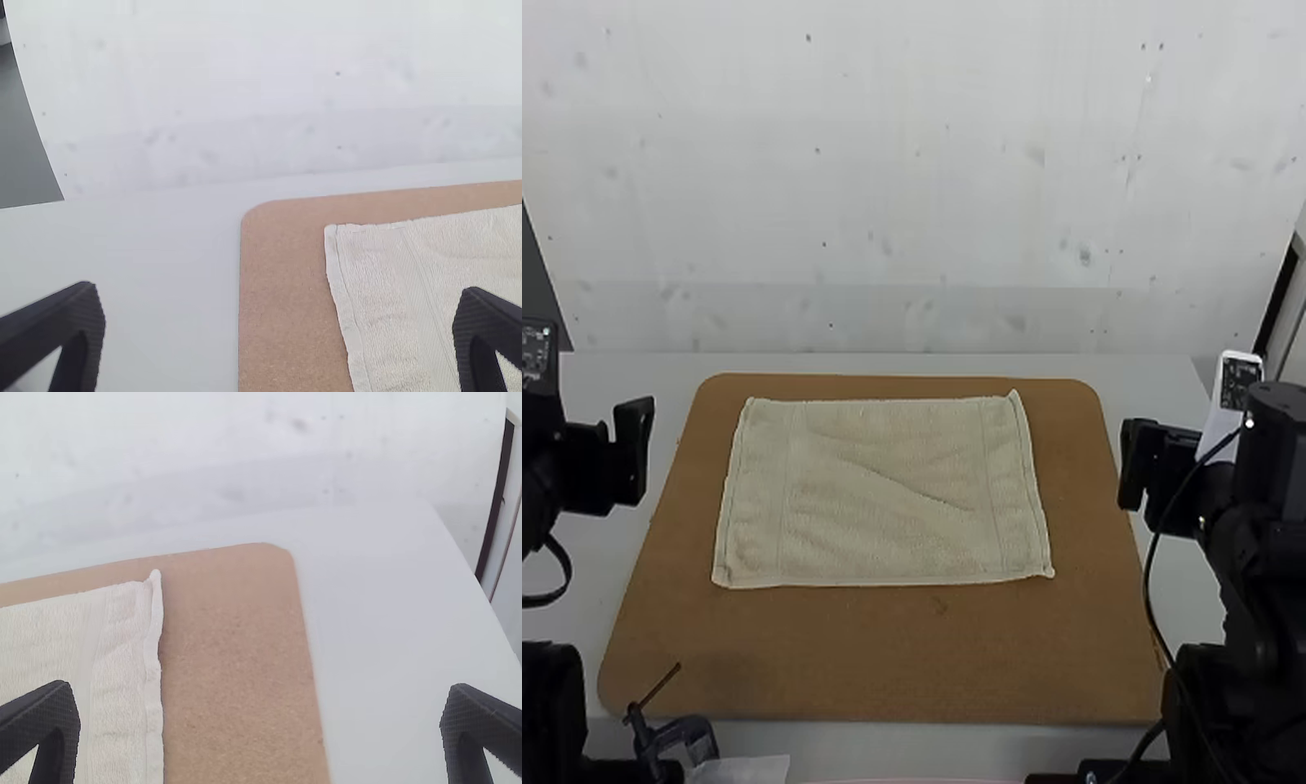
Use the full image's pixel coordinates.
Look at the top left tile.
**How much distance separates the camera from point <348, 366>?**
33.8cm

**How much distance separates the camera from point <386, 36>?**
69.0cm

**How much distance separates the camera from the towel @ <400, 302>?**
38.1cm

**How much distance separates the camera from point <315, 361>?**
34.4cm

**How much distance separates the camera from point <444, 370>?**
32.2cm

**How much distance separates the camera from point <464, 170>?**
52.3cm

